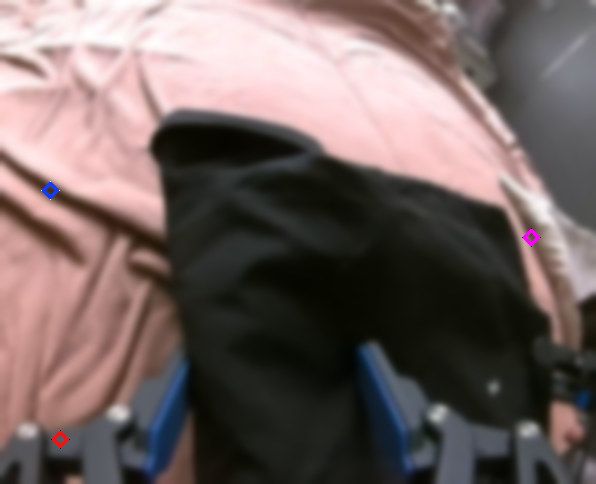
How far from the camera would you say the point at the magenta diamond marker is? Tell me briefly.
Depth: 15.2 inches.
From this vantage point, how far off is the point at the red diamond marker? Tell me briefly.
2.2 inches or so.
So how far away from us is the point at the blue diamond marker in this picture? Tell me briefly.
Around 5.9 inches.
